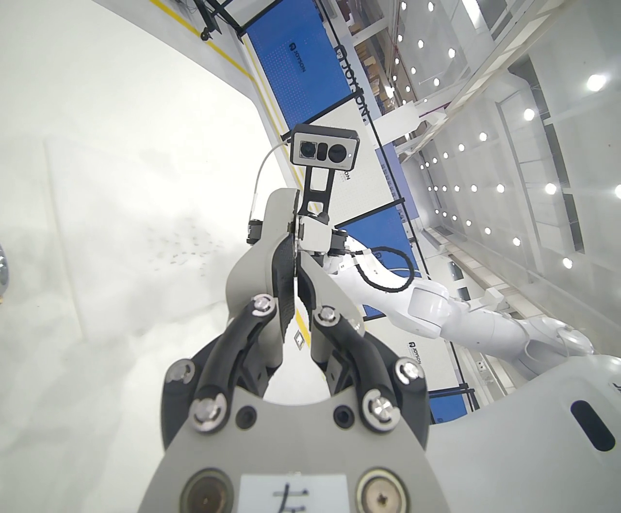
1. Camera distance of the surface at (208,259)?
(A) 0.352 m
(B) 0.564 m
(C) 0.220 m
(A)
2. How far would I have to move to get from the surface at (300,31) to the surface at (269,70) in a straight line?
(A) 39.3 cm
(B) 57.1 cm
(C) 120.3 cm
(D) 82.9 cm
(B)
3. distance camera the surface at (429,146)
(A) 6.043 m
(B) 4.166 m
(A)
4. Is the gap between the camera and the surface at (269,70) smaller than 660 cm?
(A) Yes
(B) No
(A)
